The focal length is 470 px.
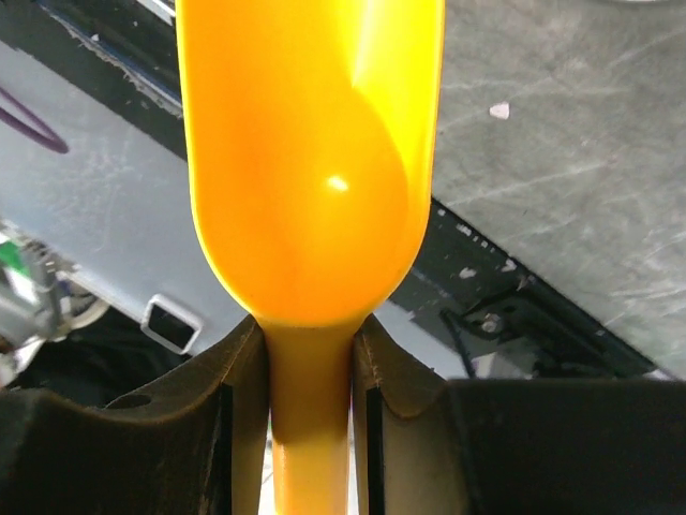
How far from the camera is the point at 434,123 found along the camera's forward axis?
10.8 cm

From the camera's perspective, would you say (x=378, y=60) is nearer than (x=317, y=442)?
Yes

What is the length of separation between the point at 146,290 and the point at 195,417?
0.595 metres

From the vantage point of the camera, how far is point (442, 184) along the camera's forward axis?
285mm

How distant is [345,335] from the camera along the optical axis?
11.7 centimetres

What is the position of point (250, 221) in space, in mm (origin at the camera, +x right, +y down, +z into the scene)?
(-23, -9, 114)

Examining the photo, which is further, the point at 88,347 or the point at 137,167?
the point at 88,347

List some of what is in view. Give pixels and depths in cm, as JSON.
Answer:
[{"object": "yellow-orange scoop", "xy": [310, 161], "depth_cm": 11.1}]

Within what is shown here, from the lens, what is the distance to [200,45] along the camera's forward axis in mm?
102

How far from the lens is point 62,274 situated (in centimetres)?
72.1

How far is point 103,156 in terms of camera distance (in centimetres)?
40.8

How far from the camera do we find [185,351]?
26.87 inches

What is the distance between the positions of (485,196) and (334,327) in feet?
0.632

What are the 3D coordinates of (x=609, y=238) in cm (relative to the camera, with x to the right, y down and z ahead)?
(15.1, -1.1, 26.6)

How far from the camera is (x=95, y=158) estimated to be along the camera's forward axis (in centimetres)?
41.5

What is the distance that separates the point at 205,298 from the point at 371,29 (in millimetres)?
493

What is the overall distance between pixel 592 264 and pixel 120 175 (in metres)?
0.388
